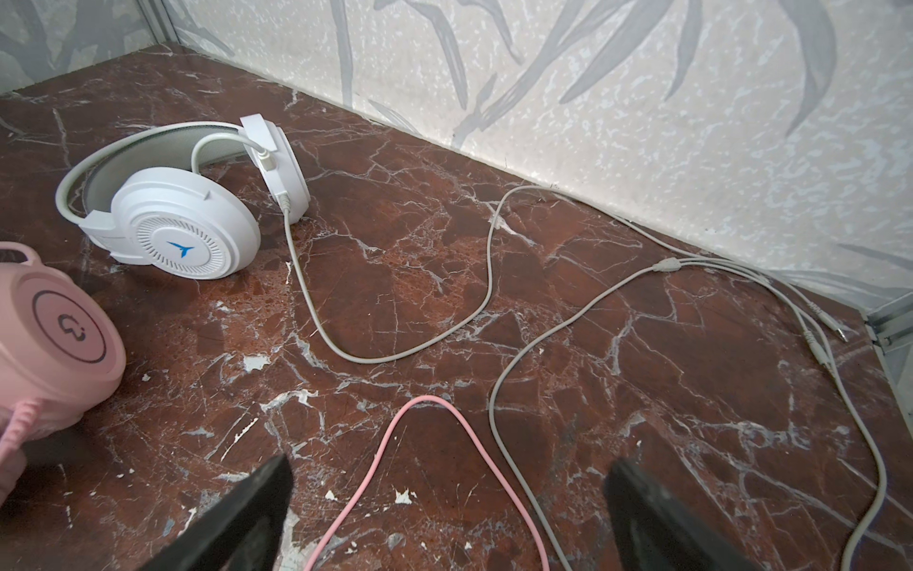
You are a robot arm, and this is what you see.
Does hugging the right side of the frame give more or less clearance from the white headphones at [166, 219] than hugging the left side?

More.

To keep clear of the white headphones at [166, 219], which way should the gripper head, left or right, from the camera's view?

Right.

